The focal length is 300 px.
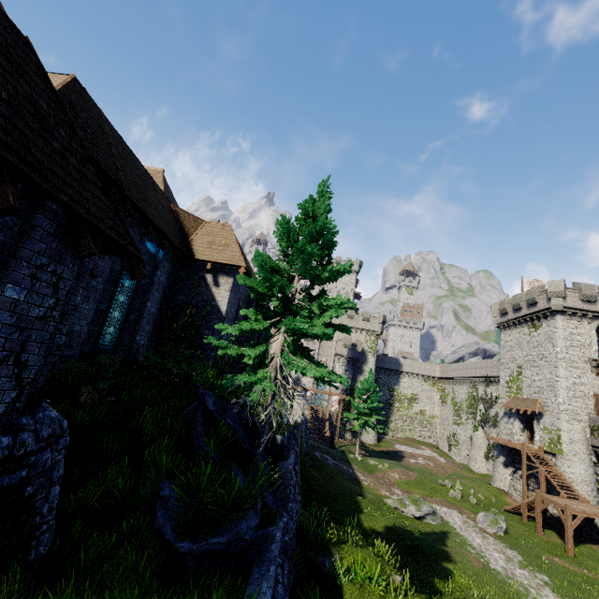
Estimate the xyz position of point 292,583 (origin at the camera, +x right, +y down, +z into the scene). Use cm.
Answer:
(-21, 851, 898)

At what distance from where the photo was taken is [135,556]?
574 centimetres

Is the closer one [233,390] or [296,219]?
[233,390]

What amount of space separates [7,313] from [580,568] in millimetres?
33365

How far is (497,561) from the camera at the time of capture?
19.4 meters

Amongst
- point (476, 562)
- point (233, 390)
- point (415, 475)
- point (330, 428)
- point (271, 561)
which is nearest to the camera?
point (271, 561)

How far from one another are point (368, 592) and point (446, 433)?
5705cm

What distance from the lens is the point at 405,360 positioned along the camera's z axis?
63.8m

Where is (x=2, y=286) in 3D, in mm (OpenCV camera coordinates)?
(-4252, -181, 4285)

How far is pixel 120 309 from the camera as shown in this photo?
1166 cm

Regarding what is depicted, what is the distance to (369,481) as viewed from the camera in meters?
30.1

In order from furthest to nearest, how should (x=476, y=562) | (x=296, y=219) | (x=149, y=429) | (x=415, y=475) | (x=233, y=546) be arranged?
1. (x=415, y=475)
2. (x=476, y=562)
3. (x=296, y=219)
4. (x=149, y=429)
5. (x=233, y=546)

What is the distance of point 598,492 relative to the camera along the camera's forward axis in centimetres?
2631

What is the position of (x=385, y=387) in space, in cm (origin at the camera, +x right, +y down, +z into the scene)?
(1800, 1859, 6294)

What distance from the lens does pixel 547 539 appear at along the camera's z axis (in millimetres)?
23750

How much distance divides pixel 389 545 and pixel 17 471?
2023 cm

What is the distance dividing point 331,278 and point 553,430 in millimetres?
33431

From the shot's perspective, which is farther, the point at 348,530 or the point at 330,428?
the point at 330,428

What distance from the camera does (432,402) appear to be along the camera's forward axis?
203ft

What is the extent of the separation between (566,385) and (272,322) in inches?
1322

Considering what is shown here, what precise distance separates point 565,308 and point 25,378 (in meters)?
41.1

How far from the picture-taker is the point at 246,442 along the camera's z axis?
8.65 meters

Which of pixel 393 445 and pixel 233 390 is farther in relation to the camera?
pixel 393 445
